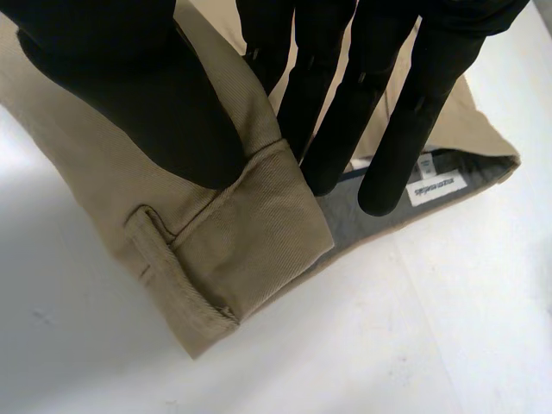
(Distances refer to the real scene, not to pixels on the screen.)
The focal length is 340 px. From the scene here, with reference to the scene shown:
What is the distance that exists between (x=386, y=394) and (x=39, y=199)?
8.20 inches

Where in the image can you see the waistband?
(250, 233)

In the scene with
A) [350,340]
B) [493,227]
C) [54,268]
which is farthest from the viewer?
[493,227]

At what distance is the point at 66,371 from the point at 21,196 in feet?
0.238

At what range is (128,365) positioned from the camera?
14.1 cm

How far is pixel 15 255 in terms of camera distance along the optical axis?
0.133m

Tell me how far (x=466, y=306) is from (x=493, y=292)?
1.59 inches

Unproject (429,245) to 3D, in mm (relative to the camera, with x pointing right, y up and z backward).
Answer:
(116, -31, -251)

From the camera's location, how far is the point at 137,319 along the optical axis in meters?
0.146

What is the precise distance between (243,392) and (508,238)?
27.8 centimetres

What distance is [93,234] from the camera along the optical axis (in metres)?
0.147

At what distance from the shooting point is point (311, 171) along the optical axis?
0.139 meters

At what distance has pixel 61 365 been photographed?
13.1cm

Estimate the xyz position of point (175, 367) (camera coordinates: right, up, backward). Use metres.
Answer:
(-0.043, -0.072, -0.149)

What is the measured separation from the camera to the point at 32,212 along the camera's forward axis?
0.139 m

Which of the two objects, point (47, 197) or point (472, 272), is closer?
point (47, 197)

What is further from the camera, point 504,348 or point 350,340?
point 504,348

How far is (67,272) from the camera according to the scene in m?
0.139
